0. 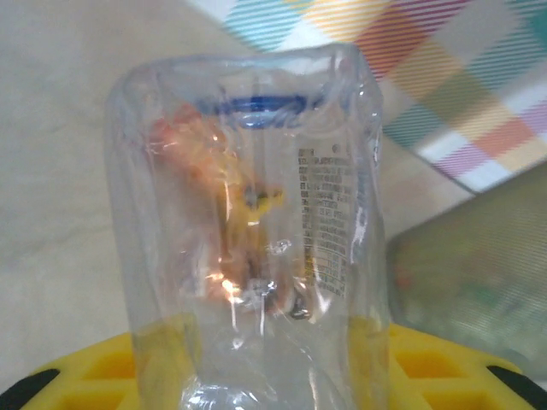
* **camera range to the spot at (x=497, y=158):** 72 cm
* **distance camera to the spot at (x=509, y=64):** 53 cm
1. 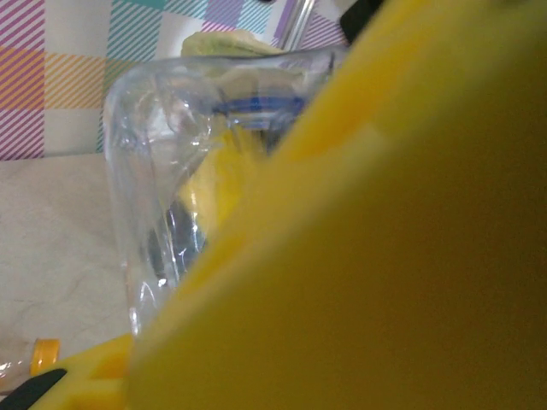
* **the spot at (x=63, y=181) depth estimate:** 52 cm
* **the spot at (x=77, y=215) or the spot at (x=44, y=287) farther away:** the spot at (x=77, y=215)
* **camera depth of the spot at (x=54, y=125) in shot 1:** 54 cm
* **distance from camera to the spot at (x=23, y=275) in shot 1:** 38 cm
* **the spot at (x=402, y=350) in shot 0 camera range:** 7 cm
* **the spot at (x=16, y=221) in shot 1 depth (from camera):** 43 cm
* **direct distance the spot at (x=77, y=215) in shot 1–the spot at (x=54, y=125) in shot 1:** 17 cm
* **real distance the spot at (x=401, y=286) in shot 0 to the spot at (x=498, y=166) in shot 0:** 49 cm
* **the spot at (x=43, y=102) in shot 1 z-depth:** 50 cm
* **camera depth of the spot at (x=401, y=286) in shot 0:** 43 cm
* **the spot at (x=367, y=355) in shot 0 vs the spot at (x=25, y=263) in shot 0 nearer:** the spot at (x=367, y=355) in shot 0
